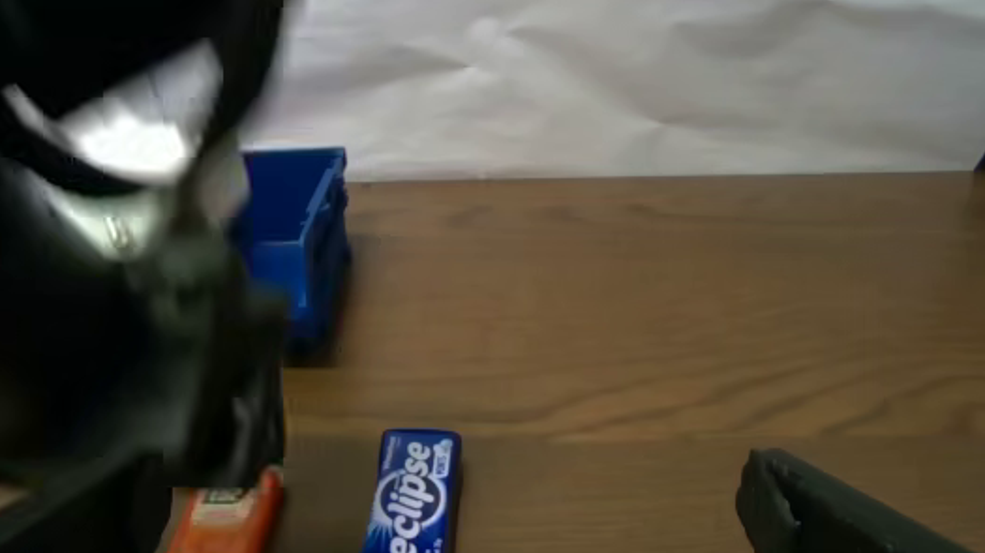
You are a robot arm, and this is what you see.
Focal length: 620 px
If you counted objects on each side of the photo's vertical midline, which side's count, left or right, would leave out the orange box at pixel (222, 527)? right
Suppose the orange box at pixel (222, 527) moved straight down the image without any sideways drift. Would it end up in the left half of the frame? yes
